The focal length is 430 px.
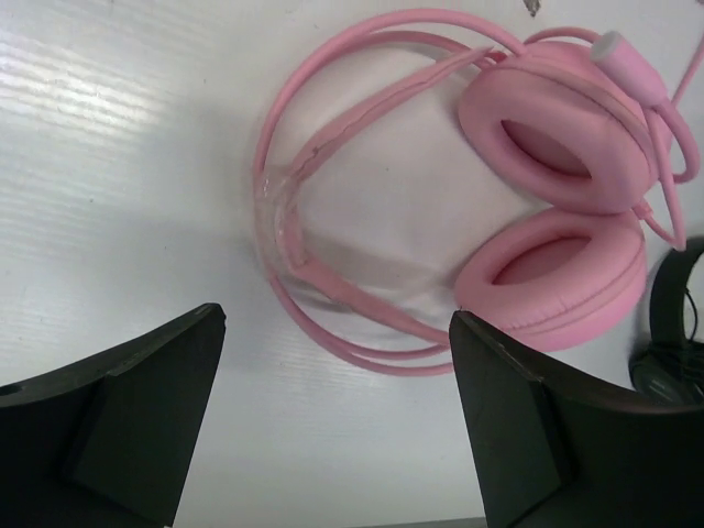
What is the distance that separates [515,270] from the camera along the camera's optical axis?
25.8cm

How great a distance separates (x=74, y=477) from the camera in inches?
2.83

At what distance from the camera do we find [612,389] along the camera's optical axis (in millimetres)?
80

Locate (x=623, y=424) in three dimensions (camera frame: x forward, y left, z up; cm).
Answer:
(5.4, -3.4, -2.0)

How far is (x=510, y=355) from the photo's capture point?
0.10m

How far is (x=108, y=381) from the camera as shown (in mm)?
83

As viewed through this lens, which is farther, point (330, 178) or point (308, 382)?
point (308, 382)

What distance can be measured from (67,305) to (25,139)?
7.8cm

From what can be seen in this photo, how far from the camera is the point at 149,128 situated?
20.2 centimetres

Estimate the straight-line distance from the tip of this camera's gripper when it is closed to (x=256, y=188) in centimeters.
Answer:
10.8

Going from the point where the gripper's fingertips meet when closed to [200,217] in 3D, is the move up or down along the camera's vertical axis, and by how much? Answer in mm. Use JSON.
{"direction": "up", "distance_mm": 43}

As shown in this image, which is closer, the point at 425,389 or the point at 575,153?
the point at 575,153

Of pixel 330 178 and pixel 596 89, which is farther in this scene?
pixel 330 178

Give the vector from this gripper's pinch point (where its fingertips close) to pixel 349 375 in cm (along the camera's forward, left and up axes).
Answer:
(13.2, -0.4, -5.3)

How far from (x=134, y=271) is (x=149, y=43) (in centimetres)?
10.7

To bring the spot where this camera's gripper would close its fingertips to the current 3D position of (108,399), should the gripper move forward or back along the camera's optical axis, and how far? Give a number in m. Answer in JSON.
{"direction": "back", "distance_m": 0.068}

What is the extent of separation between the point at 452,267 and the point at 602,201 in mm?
99

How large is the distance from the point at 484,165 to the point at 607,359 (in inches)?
8.96

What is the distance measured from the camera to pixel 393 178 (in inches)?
10.08

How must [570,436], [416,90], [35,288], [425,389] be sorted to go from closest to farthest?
[570,436] < [35,288] < [416,90] < [425,389]

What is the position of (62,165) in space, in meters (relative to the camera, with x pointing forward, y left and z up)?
(0.193, 0.131, 0.046)

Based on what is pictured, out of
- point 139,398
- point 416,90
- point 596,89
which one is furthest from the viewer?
point 416,90

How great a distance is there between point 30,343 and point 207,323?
0.440ft

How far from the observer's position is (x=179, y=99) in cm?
20.4

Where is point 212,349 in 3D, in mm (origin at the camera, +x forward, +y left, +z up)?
(142, 46, -27)

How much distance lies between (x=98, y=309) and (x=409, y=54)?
0.21 m

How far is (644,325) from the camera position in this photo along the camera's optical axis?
0.39 metres
